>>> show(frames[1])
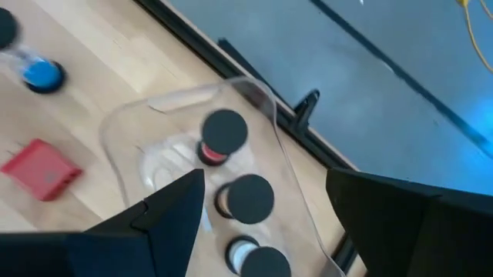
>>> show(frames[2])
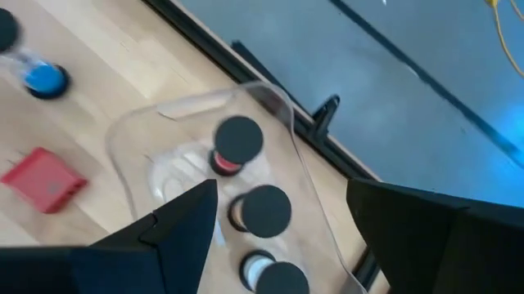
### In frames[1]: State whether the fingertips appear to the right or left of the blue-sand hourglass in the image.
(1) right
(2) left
(1)

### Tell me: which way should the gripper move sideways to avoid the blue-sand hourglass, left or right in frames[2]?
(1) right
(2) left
(1)

